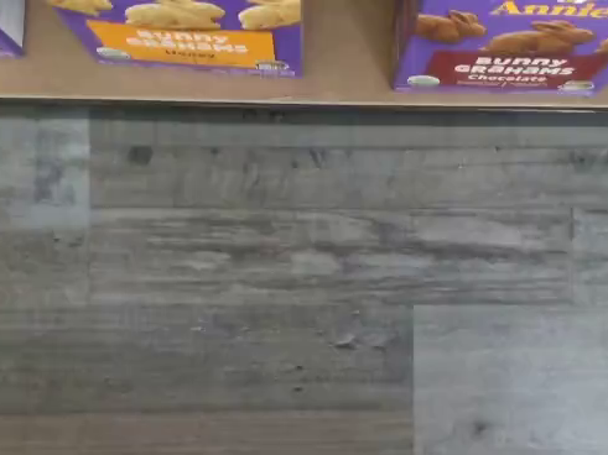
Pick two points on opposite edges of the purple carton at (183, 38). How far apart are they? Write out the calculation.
Actual span ~ 13.6 cm
Edge pixels: (79, 38), (301, 38)
Span in pixels = 301 - 79 = 222 px
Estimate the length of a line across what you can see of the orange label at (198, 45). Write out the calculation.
Actual span ~ 10.4 cm
Edge pixels: (100, 39), (273, 51)
Span in pixels = sqrt((273 - 100)**2 + (51 - 39)**2) = 173 px
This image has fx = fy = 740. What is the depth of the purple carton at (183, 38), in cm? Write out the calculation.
Distance = focal length * actual span / span in pixels = 740 * 13.6 / 222 = 45.3 cm
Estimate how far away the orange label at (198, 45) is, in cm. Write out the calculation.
Distance = focal length * actual span / span in pixels = 740 * 10.4 / 173 = 44.5 cm
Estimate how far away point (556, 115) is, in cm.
58.4
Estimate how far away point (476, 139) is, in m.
0.58
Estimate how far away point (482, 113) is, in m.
0.58
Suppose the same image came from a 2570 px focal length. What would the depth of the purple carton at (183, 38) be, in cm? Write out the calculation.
Distance = focal length * actual span / span in pixels = 2570 * 13.6 / 222 = 157.4 cm
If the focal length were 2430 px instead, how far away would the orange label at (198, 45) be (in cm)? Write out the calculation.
Distance = focal length * actual span / span in pixels = 2430 * 10.4 / 173 = 146.1 cm
